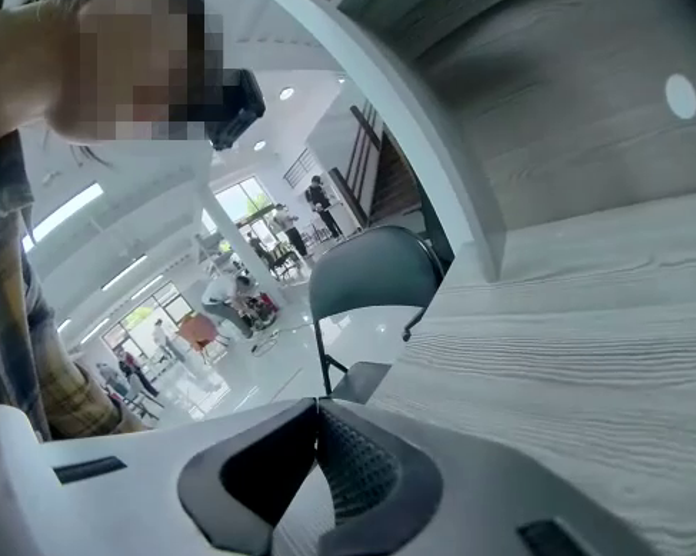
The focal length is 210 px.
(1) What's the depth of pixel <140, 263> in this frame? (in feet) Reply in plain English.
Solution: The scene depth at pixel <140, 263> is 10.0 feet.
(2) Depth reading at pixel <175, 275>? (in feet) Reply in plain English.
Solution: From the lens, pixel <175, 275> is about 11.1 feet away.
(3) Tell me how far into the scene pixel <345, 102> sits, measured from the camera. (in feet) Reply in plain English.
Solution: Pixel <345, 102> lies at roughly 14.6 feet from the camera.
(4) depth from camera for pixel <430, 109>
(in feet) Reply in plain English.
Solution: Pixel <430, 109> appears at a camera distance of 0.6 feet.
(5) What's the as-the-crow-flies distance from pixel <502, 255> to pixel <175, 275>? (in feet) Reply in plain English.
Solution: Measured point to point, pixel <502, 255> and pixel <175, 275> are 15.5 feet apart.
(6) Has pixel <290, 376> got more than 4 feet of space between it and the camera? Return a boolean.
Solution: true
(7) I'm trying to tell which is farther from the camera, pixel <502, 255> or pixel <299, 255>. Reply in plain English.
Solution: In this photo, of pixel <502, 255> and pixel <299, 255>, the more distant one is pixel <299, 255>.
